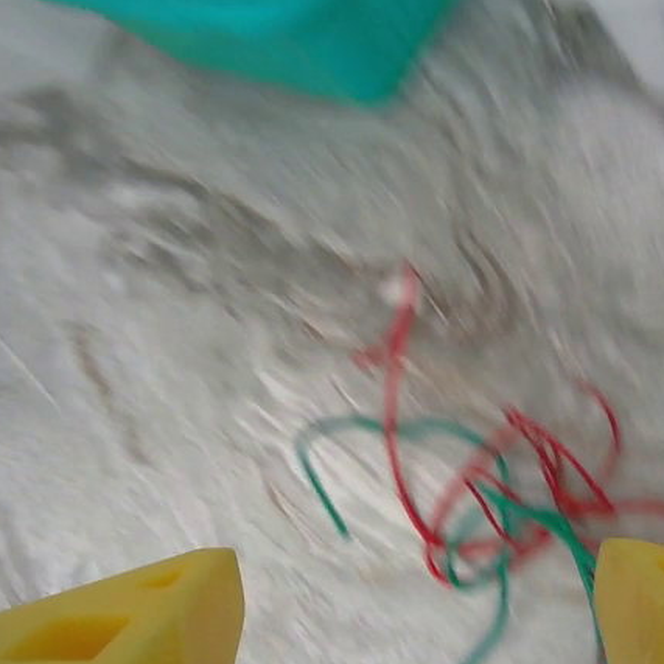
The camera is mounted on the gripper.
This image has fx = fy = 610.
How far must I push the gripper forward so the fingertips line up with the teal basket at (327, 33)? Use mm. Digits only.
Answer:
221
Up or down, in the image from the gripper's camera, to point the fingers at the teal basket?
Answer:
up
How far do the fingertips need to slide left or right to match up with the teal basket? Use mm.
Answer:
36 left
